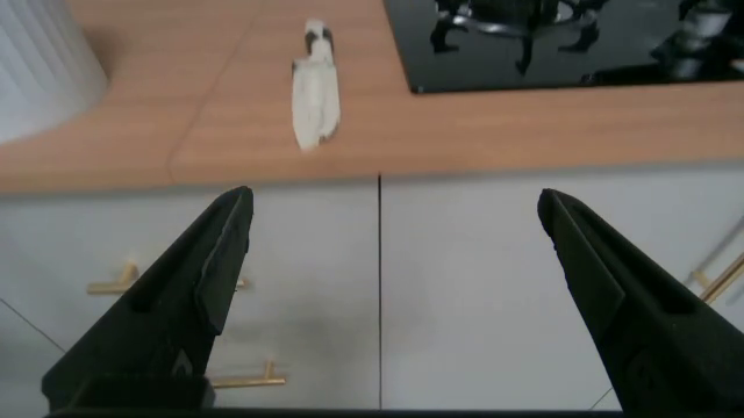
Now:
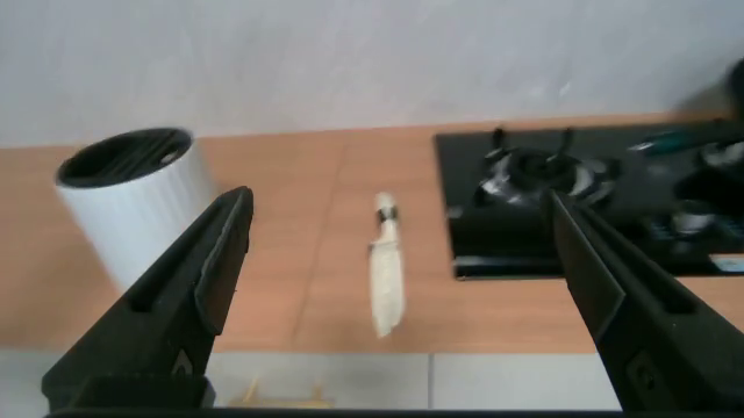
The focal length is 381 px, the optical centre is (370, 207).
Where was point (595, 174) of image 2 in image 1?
[575, 6]
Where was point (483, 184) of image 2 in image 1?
[443, 15]
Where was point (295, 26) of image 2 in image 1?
out of view
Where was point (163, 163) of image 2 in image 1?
out of view
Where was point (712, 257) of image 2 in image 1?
[727, 70]
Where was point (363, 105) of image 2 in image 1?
out of view
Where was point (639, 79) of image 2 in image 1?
out of view
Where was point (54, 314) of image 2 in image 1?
out of view
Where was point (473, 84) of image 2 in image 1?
out of view
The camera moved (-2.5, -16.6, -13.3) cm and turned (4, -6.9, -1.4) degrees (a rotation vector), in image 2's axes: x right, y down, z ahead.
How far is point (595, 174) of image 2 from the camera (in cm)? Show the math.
In image 1: (575, 6)
Lens distortion: small
Without the rotation = (575, 6) rotated by (-4, 6.9, 1.4) degrees = (635, 31)
Parallax in y = 31 - 174 = -143 px
Pixels from centre = 31 - 207 = -176 px
Depth = (focal length * move down - pixels from centre * move ahead) / parallax = (381 * (-16.6) - (-176) * (-13.3)) / (-143) = (-6324.6 - 2340.8) / (-143) = -8665.4 / (-143) = 60.6 cm
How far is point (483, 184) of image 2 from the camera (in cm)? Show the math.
In image 1: (443, 15)
Lens distortion: small
Without the rotation = (443, 15) rotated by (-4, 6.9, 1.4) degrees = (493, 44)
Parallax in y = 44 - 184 = -140 px
Pixels from centre = 44 - 207 = -163 px
Depth = (focal length * move down - pixels from centre * move ahead) / parallax = (381 * (-16.6) - (-163) * (-13.3)) / (-140) = (-6324.6 - 2167.9) / (-140) = -8492.5 / (-140) = 60.7 cm
